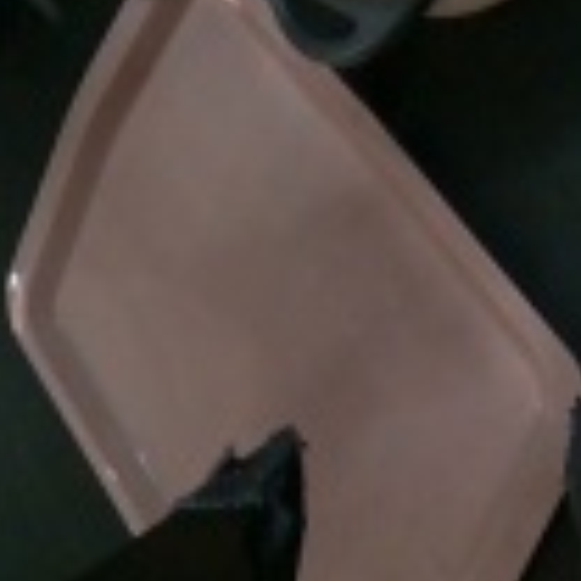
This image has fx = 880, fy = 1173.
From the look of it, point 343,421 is 304 mm from the camera.
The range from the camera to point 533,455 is 263 mm.
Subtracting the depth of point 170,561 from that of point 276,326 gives 219 mm.
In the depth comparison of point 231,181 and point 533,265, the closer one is point 533,265.
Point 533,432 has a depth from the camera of 264 mm.
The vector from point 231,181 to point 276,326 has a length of 46 mm.
